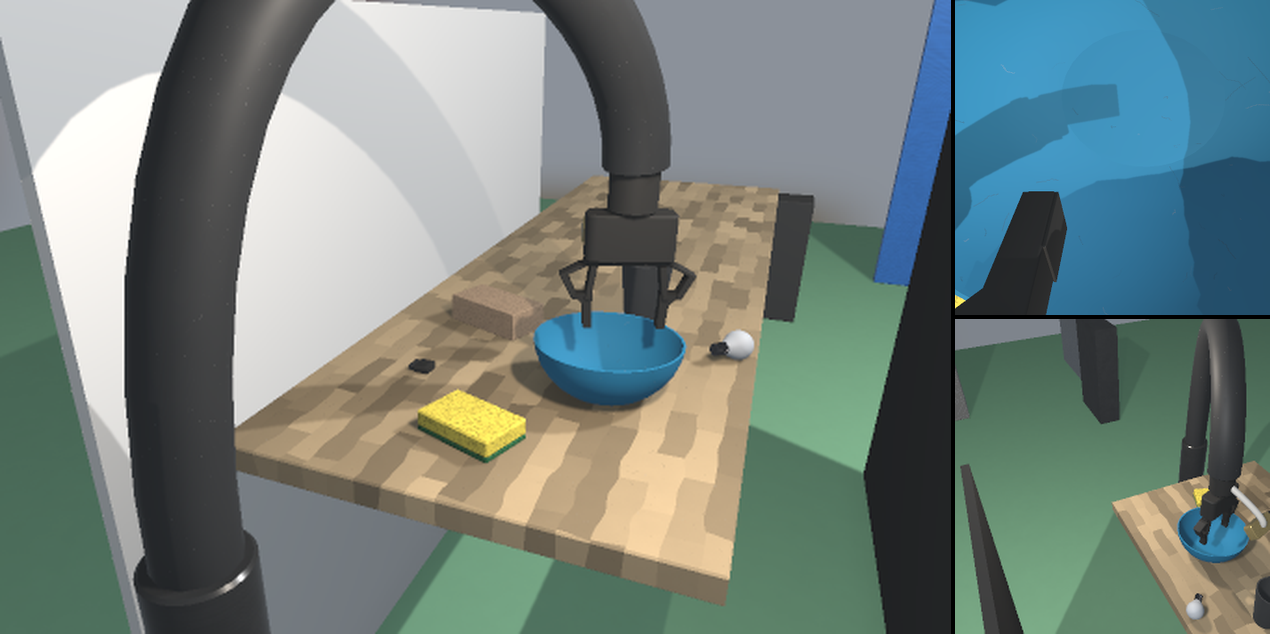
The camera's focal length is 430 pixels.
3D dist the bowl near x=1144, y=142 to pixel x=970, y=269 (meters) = 0.089
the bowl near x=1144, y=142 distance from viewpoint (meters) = 0.192
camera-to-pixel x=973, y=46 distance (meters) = 0.144
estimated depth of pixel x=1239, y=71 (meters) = 0.162
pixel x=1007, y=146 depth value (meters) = 0.184
